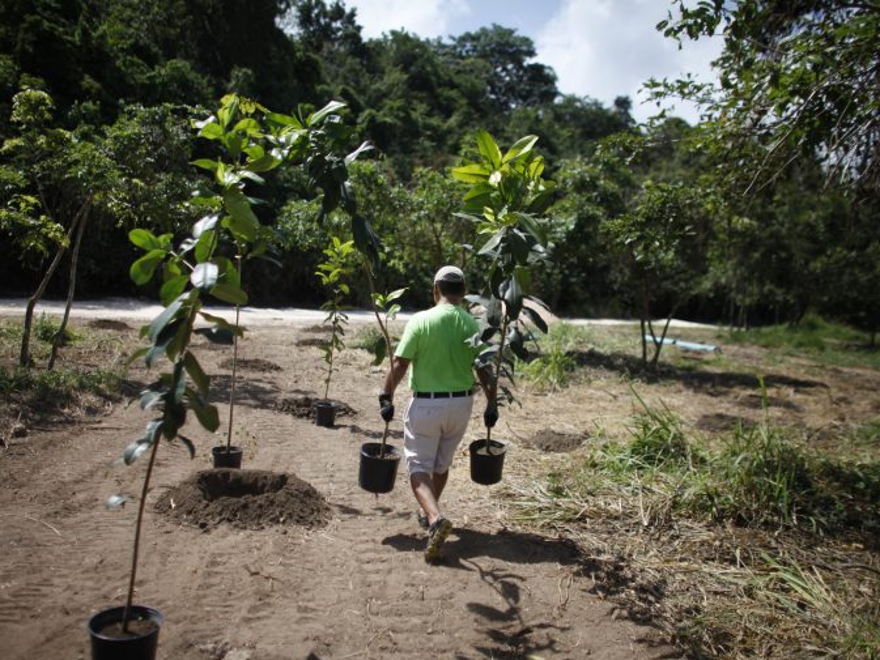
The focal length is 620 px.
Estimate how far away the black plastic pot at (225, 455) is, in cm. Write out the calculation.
Edges: (211, 455), (242, 455)
Physical size ~ 22.2 cm
Size in the image = 242 - 211 = 31 px
Depth = focal length * physical size / size in the image = 620 * 22.2 / 31 = 444.0 cm
